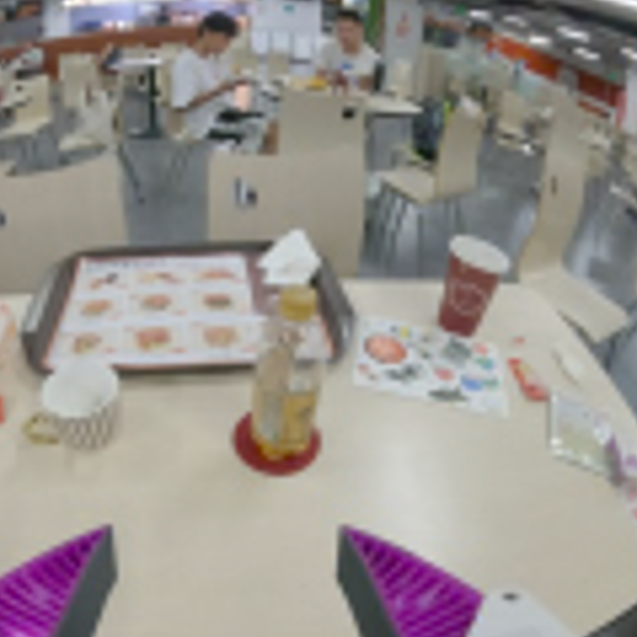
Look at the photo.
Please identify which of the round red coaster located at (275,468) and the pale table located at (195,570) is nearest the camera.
the pale table

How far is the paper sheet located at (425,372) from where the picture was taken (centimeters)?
59.2 centimeters

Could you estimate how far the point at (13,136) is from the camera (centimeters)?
265.0 centimeters

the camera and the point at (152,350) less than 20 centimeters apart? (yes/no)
no

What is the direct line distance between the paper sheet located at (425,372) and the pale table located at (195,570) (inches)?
14.7 inches

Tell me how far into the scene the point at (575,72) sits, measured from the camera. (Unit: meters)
6.091 meters

